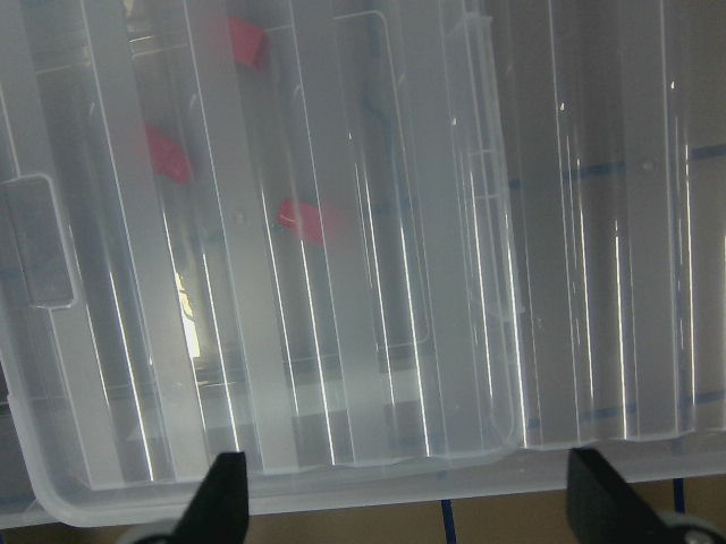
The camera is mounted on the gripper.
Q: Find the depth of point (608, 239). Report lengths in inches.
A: 19.4 in
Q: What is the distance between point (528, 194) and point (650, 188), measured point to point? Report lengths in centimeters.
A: 11.3 cm
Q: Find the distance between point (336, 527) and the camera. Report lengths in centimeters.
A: 54.6 cm
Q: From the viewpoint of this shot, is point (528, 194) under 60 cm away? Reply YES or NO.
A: YES
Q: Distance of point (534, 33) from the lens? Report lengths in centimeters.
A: 46.4 cm
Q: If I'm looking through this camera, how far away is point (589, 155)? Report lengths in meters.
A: 0.480 m
